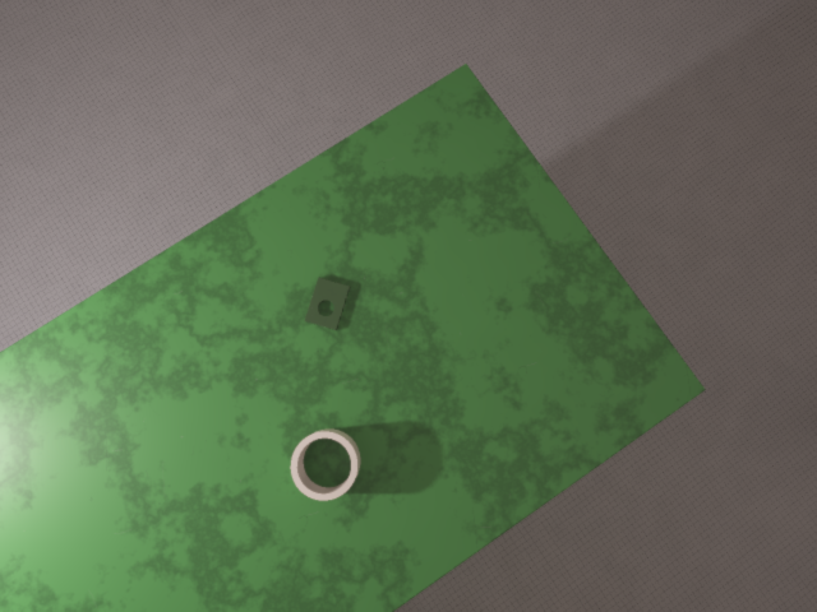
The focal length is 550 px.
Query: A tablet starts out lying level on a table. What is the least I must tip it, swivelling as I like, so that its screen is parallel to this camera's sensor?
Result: about 8°
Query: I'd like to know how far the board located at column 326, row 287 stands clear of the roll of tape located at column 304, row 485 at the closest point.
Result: about 14.8 centimeters
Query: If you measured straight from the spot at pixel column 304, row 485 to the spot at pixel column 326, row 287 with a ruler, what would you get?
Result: about 29.0 centimeters
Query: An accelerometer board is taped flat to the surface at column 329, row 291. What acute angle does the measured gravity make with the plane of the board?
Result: about 90°
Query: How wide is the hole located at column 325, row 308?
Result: about 2.5 centimeters
